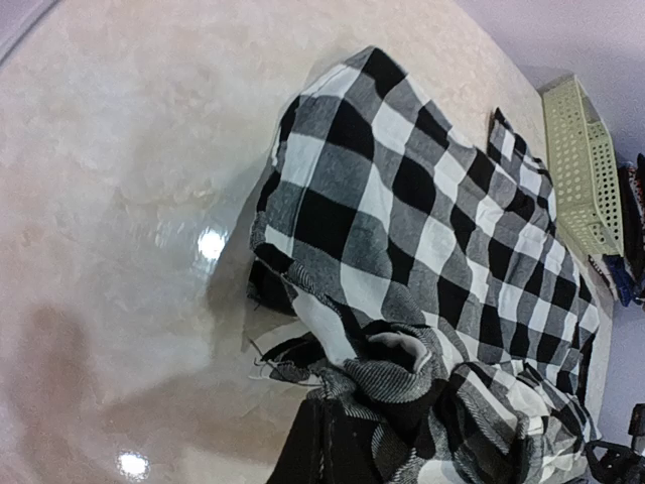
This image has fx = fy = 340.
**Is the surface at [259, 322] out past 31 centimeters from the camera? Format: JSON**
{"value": false}

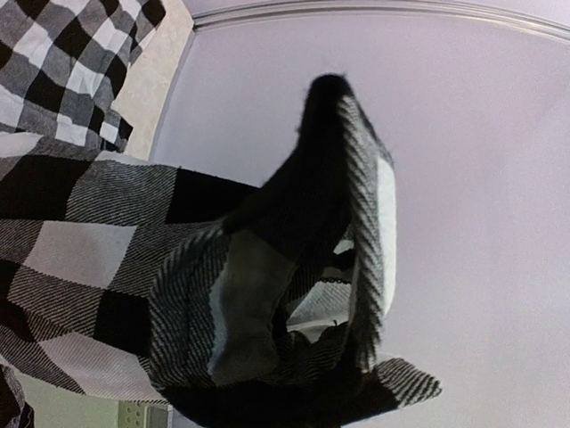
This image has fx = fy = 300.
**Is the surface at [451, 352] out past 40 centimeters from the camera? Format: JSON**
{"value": false}

